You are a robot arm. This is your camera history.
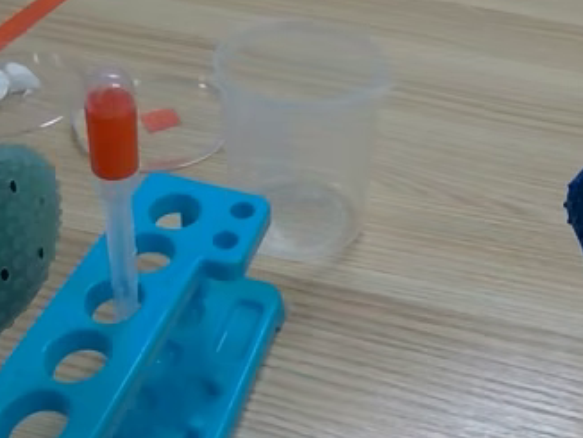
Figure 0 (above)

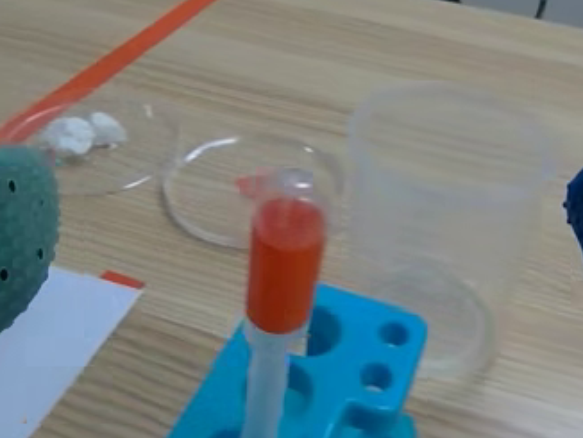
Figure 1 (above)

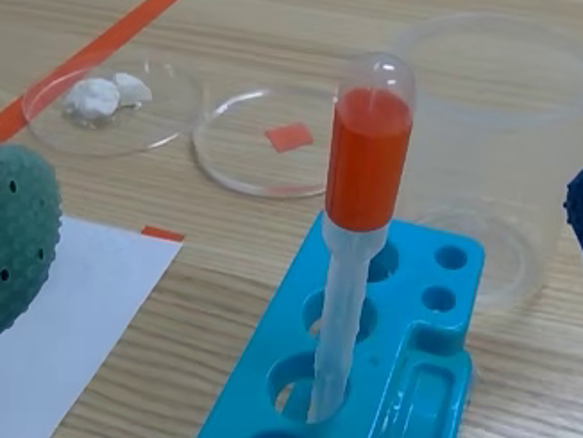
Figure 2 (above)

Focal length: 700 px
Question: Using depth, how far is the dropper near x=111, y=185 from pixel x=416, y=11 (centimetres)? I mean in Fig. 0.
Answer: Approximately 41.9 centimetres.

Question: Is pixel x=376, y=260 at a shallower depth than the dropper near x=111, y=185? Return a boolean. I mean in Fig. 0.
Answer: False

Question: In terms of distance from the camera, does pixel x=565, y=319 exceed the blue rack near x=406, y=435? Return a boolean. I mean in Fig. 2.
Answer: True

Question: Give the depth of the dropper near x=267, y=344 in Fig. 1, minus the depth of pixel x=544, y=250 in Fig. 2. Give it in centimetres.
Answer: -13.2 centimetres.

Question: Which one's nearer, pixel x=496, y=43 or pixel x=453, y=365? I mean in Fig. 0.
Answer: Pixel x=453, y=365.

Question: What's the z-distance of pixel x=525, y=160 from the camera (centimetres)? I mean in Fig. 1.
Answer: Approximately 25.2 centimetres.

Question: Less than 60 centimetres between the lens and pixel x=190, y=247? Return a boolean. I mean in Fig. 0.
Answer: True

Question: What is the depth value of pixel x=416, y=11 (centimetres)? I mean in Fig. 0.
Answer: Approximately 54.3 centimetres.

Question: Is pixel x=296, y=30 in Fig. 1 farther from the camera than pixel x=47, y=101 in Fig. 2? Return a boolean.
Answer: True

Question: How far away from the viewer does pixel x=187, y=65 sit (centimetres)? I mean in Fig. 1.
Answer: Approximately 46.6 centimetres.

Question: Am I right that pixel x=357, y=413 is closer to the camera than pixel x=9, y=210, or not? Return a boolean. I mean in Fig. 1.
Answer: False

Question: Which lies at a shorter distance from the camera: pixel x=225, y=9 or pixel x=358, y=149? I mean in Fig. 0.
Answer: Pixel x=358, y=149.

